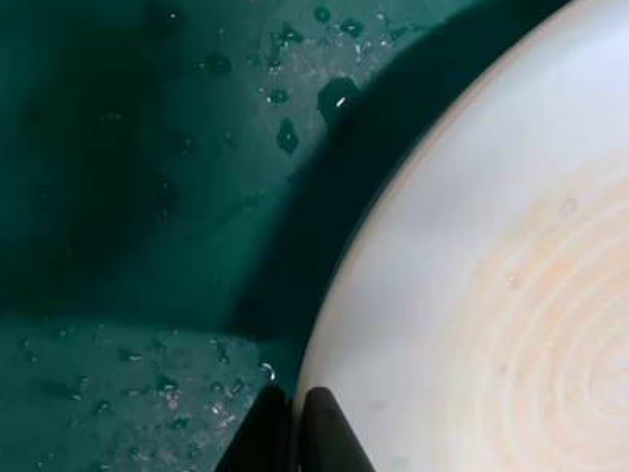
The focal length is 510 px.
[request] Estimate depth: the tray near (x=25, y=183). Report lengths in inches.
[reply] 3.6
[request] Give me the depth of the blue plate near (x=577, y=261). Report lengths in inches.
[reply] 4.4
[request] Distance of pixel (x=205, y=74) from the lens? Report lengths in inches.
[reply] 3.7
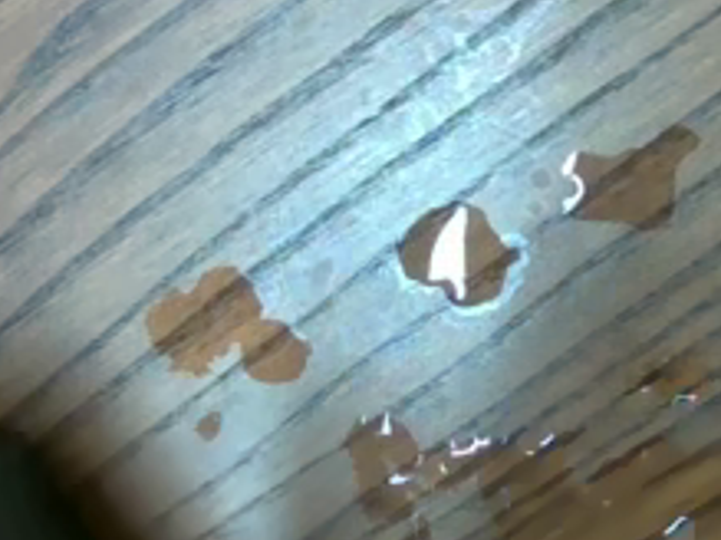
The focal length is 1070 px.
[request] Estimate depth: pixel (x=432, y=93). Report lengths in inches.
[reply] 6.8
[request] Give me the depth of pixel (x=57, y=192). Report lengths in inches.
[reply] 7.3
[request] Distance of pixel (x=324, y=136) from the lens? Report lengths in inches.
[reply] 7.0
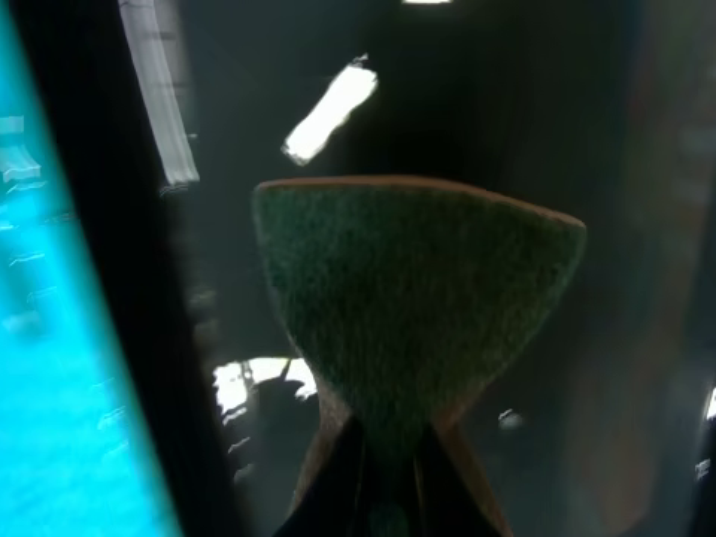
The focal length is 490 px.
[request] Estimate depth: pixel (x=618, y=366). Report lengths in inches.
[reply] 5.9
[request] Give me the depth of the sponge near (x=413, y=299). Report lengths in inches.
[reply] 3.2
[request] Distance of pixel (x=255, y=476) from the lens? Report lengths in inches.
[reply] 7.3
